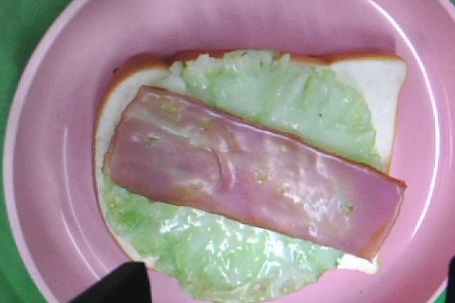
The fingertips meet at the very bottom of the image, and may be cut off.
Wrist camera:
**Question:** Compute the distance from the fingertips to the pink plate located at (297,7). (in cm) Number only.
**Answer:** 13.0

